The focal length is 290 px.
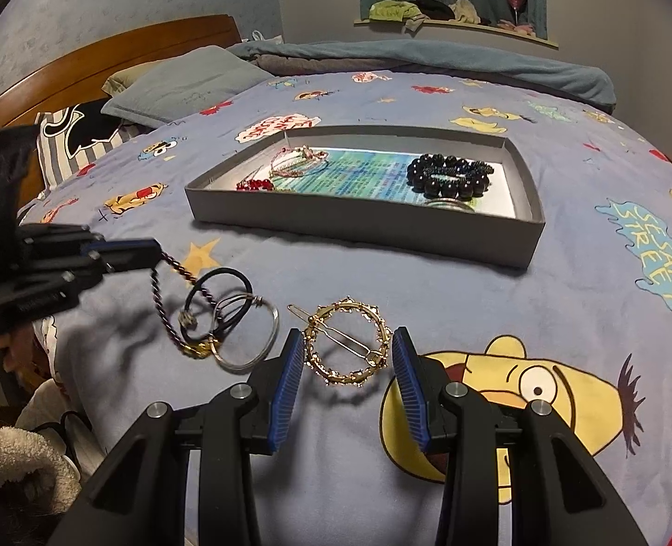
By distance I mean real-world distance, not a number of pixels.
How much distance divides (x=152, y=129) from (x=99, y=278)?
88.0 cm

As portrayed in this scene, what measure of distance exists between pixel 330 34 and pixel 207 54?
1.413 m

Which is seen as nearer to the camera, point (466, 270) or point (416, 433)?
point (416, 433)

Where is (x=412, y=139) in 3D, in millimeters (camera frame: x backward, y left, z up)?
(-306, -90, 158)

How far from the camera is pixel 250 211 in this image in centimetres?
21.9

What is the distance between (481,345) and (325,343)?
85mm

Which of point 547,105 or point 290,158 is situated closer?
point 290,158

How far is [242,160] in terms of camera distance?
31.1 centimetres

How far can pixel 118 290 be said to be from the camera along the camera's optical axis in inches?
8.56

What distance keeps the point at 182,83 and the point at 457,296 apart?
1.157 meters

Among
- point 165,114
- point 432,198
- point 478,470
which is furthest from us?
point 165,114

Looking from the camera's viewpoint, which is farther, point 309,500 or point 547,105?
point 547,105

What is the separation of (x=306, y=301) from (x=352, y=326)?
32 mm

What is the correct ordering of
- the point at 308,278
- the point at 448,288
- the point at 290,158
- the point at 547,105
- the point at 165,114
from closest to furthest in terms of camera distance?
the point at 448,288 < the point at 308,278 < the point at 290,158 < the point at 547,105 < the point at 165,114

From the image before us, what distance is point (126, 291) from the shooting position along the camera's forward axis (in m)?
0.214

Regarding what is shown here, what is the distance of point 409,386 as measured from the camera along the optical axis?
0.087m

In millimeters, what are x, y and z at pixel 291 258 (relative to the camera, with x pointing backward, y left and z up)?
(-198, 31, 10)

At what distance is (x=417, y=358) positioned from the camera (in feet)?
0.316

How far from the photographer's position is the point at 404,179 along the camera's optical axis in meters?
0.267

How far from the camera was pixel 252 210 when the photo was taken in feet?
0.709

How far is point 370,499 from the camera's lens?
0.099 m

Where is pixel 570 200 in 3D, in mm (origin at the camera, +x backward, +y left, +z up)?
(-208, -233, 71)

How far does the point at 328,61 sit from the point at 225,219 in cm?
116.9
